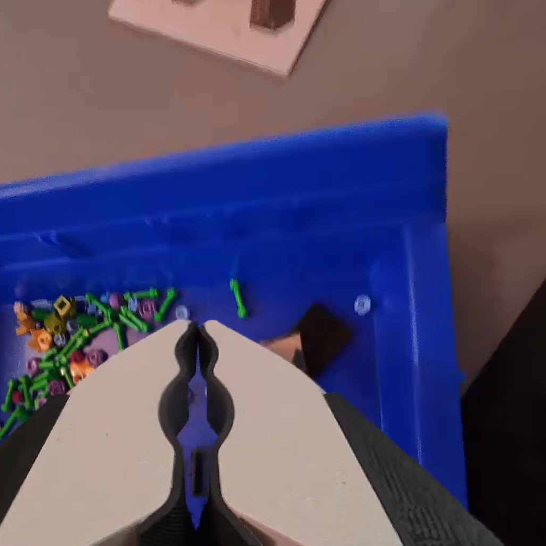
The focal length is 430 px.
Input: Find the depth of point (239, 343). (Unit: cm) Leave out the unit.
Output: 11.1
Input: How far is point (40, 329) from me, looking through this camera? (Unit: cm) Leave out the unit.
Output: 22.8
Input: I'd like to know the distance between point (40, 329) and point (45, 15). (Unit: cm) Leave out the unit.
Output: 20.0
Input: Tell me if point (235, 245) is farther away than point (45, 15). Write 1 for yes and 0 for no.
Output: 0
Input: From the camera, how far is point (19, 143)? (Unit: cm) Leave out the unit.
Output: 26.6
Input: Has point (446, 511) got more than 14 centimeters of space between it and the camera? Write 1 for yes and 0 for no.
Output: 0
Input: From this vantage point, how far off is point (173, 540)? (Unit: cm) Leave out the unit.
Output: 6.3
